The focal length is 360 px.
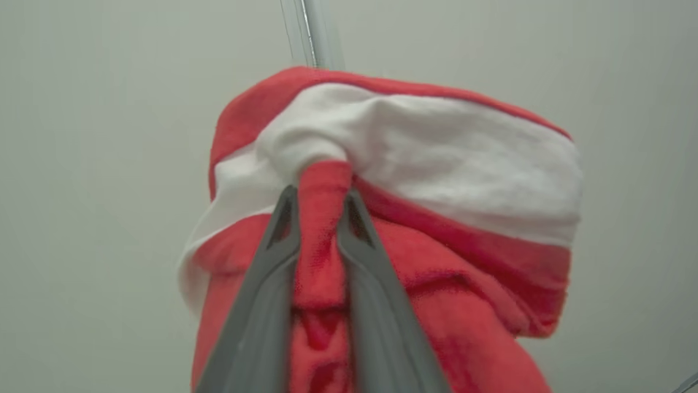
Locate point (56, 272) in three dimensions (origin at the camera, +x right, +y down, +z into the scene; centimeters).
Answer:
(-30.3, 8.0, 35.3)

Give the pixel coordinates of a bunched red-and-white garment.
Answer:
(417,159)

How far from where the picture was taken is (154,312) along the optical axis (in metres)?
0.392

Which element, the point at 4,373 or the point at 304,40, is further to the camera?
the point at 304,40

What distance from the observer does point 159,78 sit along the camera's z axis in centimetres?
39.5

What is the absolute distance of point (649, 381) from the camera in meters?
0.761

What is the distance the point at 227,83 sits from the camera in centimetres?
42.6

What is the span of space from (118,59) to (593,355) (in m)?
0.897

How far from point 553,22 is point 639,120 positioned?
0.278 m

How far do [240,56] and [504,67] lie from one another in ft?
1.374

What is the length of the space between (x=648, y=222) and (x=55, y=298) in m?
0.980

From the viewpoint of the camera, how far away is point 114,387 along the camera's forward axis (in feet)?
1.244

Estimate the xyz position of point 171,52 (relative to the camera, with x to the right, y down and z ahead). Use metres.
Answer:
(-0.211, -0.171, 0.400)

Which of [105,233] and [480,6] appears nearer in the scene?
[105,233]

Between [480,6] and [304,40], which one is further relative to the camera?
[480,6]

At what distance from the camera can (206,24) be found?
41.6cm

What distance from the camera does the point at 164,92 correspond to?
15.67 inches

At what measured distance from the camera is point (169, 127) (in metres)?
0.399
